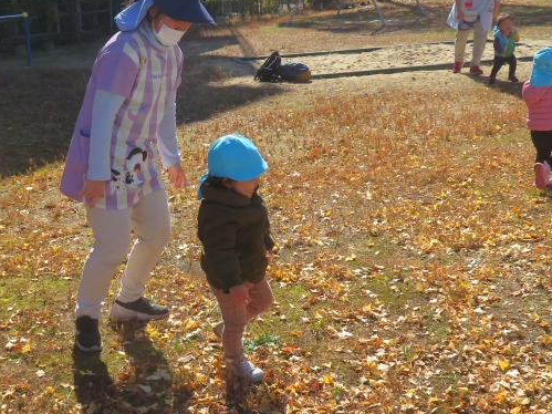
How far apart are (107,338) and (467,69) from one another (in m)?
10.5

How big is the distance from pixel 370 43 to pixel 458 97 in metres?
7.03

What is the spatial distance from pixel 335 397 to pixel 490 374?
87 centimetres

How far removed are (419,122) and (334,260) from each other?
4.56m

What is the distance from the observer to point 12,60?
16913 mm

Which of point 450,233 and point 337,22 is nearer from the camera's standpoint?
point 450,233

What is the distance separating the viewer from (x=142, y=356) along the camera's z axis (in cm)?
425

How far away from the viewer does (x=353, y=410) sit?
3.79m

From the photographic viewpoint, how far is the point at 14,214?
6.80 meters

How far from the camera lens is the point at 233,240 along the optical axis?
353cm

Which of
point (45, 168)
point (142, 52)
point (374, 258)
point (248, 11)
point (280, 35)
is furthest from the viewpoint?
point (248, 11)

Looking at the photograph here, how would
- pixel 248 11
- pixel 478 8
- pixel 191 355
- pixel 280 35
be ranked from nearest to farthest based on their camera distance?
pixel 191 355, pixel 478 8, pixel 280 35, pixel 248 11

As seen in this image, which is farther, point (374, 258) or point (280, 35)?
point (280, 35)

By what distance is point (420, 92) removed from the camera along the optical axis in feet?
38.2

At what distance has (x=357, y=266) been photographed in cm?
552

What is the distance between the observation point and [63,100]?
1212cm

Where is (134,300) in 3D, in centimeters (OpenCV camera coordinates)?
(-89, 58, 448)

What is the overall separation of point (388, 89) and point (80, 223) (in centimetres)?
695

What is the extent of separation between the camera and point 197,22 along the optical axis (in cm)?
363

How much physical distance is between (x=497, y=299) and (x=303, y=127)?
17.0ft

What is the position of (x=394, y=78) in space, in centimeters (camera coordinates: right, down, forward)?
(206, -228, 1312)

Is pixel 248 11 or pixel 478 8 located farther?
pixel 248 11

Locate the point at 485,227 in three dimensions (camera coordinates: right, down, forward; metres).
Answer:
(1.69, 0.17, 6.18)
